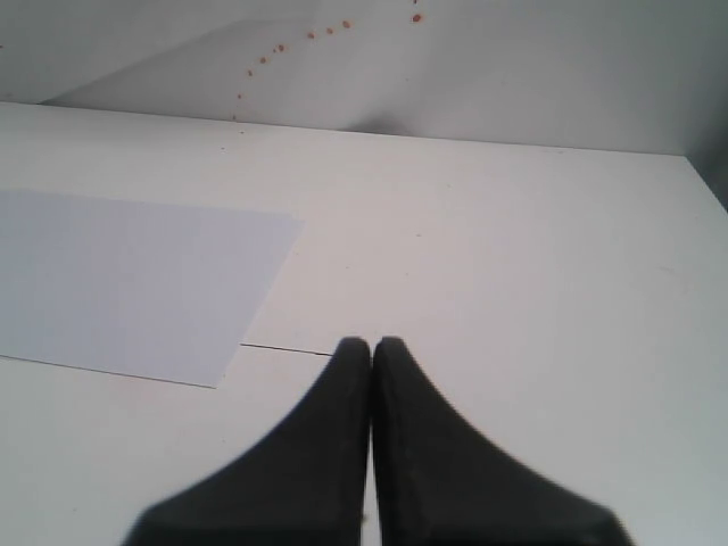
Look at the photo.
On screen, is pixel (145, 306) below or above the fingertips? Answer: In the picture, pixel (145, 306) is above the fingertips.
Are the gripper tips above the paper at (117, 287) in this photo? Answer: No.
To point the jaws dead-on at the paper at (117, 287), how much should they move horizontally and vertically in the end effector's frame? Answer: In the gripper's own frame, pointing the fingers straight at the paper at (117, 287) calls for a shift of 18.3 cm to the left and 10.2 cm down.
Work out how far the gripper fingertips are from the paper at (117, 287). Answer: The distance from the fingertips to the paper at (117, 287) is 35.8 cm.
